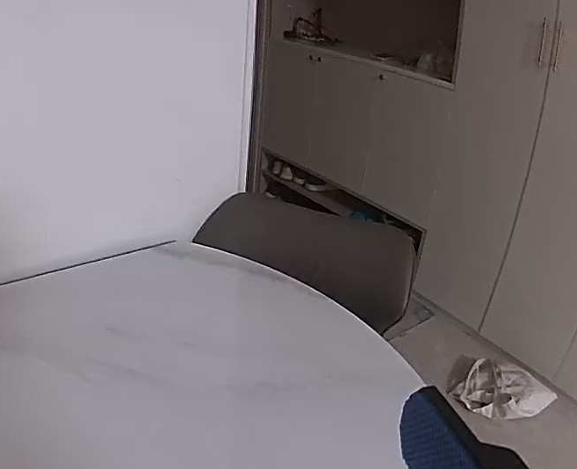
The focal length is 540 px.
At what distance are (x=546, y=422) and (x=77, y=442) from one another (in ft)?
5.73

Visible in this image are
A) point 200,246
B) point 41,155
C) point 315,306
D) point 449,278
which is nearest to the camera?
point 41,155

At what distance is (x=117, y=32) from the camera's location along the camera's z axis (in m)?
0.87

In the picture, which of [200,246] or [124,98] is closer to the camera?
[124,98]

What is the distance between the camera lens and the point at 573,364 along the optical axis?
6.052 feet

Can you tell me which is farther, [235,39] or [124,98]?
[235,39]

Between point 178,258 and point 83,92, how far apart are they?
0.38m

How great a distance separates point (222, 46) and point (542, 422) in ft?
5.50

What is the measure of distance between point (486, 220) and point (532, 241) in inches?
8.55

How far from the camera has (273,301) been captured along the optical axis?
97.4 cm

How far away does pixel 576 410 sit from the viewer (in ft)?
6.00

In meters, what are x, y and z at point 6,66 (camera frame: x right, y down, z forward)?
(-0.445, -0.280, 0.762)

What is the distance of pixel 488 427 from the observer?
1738 millimetres

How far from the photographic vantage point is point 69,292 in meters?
0.91

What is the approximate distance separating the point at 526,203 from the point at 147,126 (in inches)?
58.49

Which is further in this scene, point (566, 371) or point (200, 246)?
point (566, 371)

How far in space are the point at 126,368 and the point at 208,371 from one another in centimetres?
12.2

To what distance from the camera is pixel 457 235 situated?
2.20 metres

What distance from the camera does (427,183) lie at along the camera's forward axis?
2.27 meters

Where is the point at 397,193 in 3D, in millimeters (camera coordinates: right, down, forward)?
(494, -183, 2411)

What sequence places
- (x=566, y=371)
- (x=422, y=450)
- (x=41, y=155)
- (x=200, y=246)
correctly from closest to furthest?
1. (x=422, y=450)
2. (x=41, y=155)
3. (x=200, y=246)
4. (x=566, y=371)

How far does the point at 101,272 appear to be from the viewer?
0.98 metres

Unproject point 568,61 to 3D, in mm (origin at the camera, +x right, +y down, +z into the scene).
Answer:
(1000, -589, 1644)
